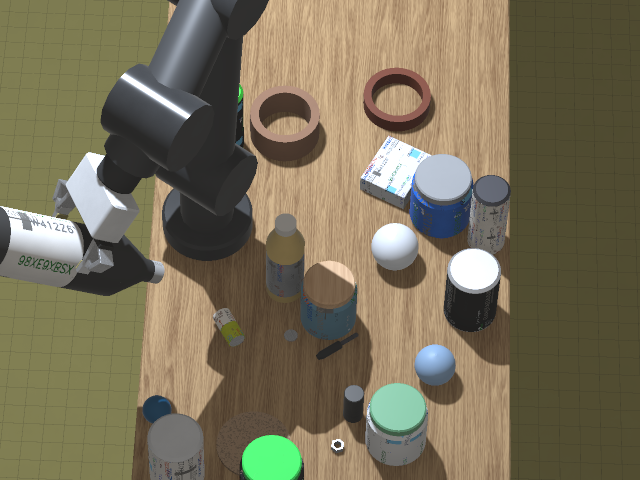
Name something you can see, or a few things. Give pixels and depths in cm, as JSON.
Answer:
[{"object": "jar", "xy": [441, 196], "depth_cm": 406.5}]

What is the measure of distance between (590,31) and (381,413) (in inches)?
64.27

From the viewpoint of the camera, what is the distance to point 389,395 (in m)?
3.891

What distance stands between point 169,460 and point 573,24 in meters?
1.796

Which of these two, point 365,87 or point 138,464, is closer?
point 138,464

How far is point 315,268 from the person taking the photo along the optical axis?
13.117ft

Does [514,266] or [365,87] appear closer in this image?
[365,87]

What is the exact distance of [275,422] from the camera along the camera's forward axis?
397.0 cm

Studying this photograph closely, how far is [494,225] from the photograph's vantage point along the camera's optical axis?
13.321 feet

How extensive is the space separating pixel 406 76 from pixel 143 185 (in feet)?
3.182

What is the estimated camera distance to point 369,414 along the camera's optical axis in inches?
153.29

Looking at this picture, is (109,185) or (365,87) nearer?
(109,185)

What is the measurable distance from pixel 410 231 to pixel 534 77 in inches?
49.21

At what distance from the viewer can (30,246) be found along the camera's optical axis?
145.46 inches

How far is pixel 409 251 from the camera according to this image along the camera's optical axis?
4.069m

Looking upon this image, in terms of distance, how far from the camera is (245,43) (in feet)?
14.201

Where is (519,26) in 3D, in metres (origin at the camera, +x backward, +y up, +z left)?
(-5.333, 0.393, -0.367)

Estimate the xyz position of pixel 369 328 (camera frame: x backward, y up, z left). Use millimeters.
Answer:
(-4059, -124, -69)
